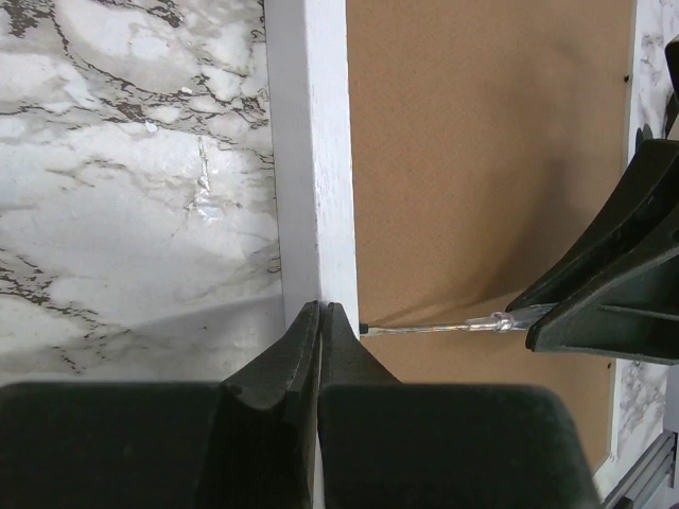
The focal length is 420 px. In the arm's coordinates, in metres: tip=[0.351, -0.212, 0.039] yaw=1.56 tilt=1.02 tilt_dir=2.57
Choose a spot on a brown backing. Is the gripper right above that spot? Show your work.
Brown backing: at (489, 103)
Spot straight below the gripper: (285, 303)
Offset right in the picture ≈ 0.124 m
Offset up in the picture ≈ 0.100 m
Picture right, in the arm's axes = (cos(yaw), sin(yaw)) = (cos(1.56), sin(1.56)) = (0.011, 1.000)
Picture up, in the arm's axes = (-sin(yaw), cos(yaw)) = (-1.000, 0.011)
Move = offset right × picture right + offset up × picture up = 0.124 × (0.011, 1.000) + 0.100 × (-1.000, 0.011) = (-0.099, 0.125) m
New position = tip + move = (0.351, -0.212) + (-0.099, 0.125) = (0.252, -0.087) m
Distance to move = √((-0.099)² + 0.125²) = 0.159 m
Lined up (within 0.02 m)? 0.159 ≥ 0.02, so no
